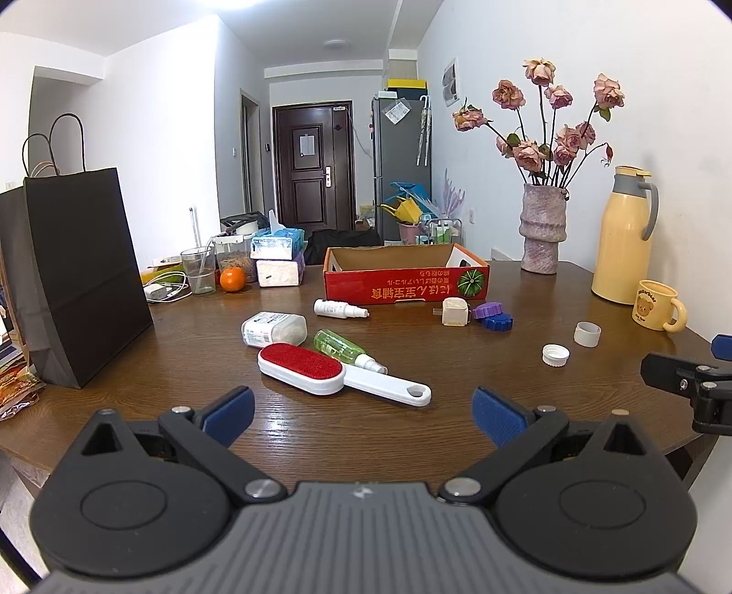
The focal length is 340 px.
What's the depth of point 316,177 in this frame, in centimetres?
About 471.6 cm
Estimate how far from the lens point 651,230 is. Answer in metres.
About 0.523 m
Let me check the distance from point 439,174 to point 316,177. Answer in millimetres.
About 2421 mm
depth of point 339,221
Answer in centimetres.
About 496.6 cm
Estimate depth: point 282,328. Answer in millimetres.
About 484 mm
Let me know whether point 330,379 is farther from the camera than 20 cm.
Yes
